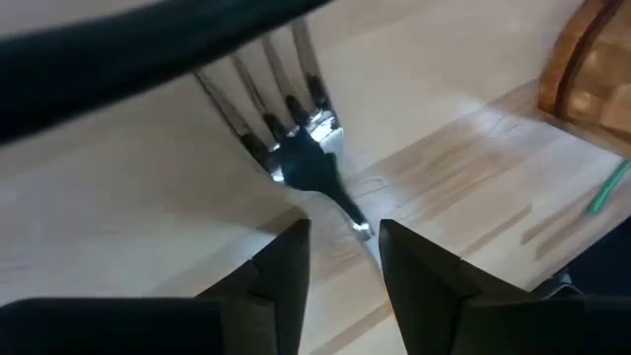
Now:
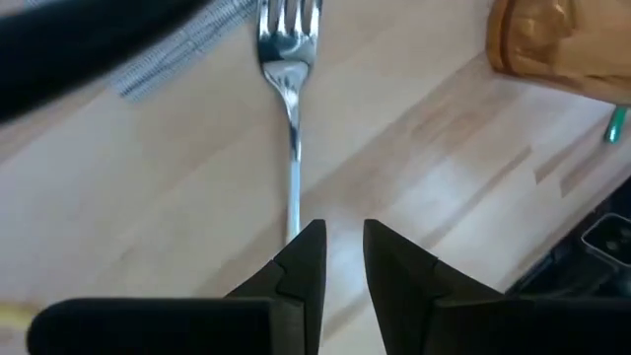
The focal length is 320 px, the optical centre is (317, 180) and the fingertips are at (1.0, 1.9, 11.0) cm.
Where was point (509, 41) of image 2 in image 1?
[573, 77]
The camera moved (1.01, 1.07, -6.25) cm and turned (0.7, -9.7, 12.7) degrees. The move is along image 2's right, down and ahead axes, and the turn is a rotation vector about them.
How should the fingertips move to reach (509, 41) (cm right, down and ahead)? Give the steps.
In image 1: (573, 77)
Lens distortion: small
Corrected for the turn = (573, 77) rotated by (-0.7, 9.7, -12.7) degrees = (639, -4)
Shift in x = 639 - 509 = 130 px
Pixels from centre = 639 - 317 = 322 px
Depth = (focal length * move right - pixels from centre * move ahead) / shift = (320 * 1.01 - 322 * (-6.25)) / 130 = (323.2 - (-2012.5)) / 130 = 2335.7 / 130 = 18.0 cm
Right of the camera: about 11.0 cm
Down from the camera: about -7.8 cm
Offset = (right, down, depth) - fingertips = (11.0, -7.8, 18.0) - (1.0, 1.9, 11.0) = (10.0, -9.7, 7.0) cm
Is that point where the fingertips would close? no
